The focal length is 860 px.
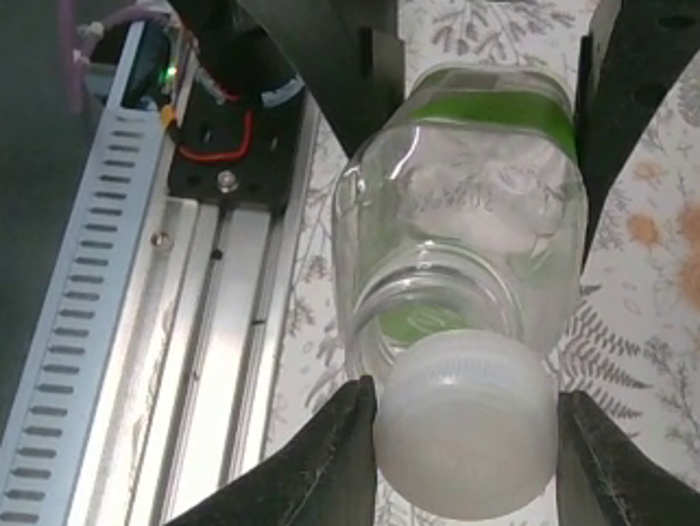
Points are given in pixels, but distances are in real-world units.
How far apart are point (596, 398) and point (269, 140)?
249mm

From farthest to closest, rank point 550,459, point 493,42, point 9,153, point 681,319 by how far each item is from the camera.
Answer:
point 493,42
point 9,153
point 681,319
point 550,459

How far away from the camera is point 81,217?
52.2 cm

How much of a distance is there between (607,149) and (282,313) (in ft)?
1.001

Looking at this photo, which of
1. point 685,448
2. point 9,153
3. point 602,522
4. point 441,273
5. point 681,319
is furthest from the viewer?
point 9,153

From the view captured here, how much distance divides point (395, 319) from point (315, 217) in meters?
0.362

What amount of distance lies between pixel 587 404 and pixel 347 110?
0.115 m

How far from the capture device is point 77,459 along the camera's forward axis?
456 millimetres

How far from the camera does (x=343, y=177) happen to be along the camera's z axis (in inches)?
7.75

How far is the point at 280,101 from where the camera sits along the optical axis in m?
0.549

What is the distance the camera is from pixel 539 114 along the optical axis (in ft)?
0.685

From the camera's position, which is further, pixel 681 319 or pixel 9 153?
pixel 9 153

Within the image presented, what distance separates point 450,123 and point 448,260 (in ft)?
0.132

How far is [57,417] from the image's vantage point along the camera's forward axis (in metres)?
0.466

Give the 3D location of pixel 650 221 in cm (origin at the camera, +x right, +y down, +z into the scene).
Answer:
(19.0, -2.7, 52.5)

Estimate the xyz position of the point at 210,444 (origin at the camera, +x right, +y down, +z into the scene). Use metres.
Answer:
(-0.072, 0.095, 0.460)

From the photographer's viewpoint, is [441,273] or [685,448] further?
[685,448]

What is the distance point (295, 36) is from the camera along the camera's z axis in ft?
0.642

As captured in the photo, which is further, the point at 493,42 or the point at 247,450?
the point at 493,42

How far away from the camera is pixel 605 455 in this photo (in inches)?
4.12

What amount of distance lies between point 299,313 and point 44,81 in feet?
0.737

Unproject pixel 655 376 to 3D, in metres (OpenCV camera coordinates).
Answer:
(0.176, 0.066, 0.475)

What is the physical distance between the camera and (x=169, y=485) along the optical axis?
450mm
